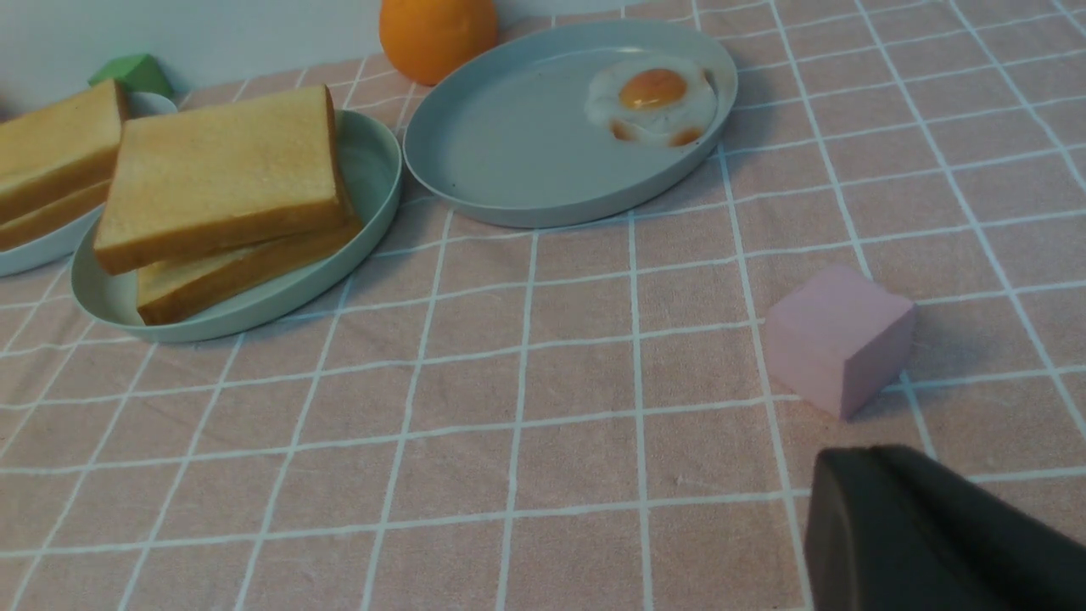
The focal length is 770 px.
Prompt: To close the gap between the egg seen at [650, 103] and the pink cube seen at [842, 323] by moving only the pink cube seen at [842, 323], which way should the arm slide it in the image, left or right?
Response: left

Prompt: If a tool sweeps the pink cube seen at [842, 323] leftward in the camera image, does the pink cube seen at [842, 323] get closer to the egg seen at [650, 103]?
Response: yes

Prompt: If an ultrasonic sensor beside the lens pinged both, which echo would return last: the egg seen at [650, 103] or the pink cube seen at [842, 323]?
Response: the egg

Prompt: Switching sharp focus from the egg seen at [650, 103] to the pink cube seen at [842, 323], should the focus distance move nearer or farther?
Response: nearer

